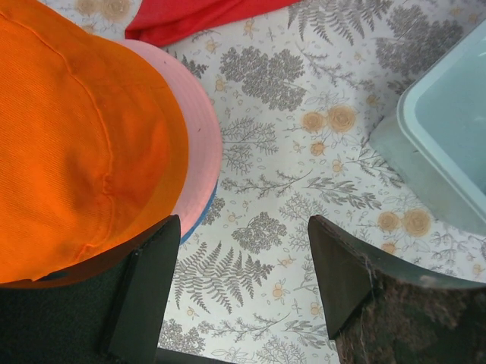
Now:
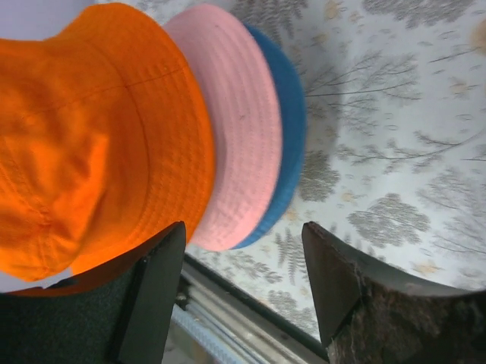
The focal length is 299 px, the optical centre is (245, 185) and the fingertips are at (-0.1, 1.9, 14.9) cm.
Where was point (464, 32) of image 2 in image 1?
[297, 118]
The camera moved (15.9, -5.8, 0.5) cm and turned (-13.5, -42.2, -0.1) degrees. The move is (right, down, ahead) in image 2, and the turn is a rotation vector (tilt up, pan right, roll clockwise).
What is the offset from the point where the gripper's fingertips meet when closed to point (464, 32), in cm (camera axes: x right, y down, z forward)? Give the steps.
Same point in image 1: (297, 118)
Lens distortion: small
With the camera's turn undone = (297, 118) rotated by (13.5, 42.2, 0.1) degrees = (665, -40)
Disparity in x = 665 - 464 = 201 px
Pixels from centre = 665 - 245 = 420 px
Depth = (focal length · move right - pixels from centre · move ahead) / disparity = (299 · 15.9 - 420 · 0.5) / 201 = (4754.1 - 210) / 201 = 4544.1 / 201 = 22.6 cm
Right of the camera ≈ 16.8 cm
Down from the camera ≈ -11.7 cm
From the fingertips = (right, down, depth) - fingertips = (16.8, -11.7, 22.6) - (-0.1, 1.9, 14.9) = (16.9, -13.6, 7.7) cm
Is that point where the fingertips would close? no
